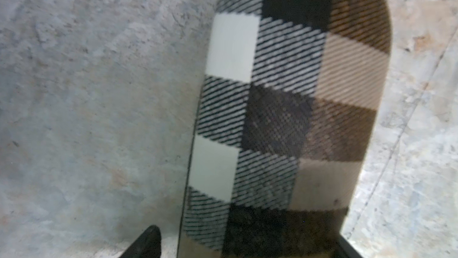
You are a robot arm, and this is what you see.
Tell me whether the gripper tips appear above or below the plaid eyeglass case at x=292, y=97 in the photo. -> below
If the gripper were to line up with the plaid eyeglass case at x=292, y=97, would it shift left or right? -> right
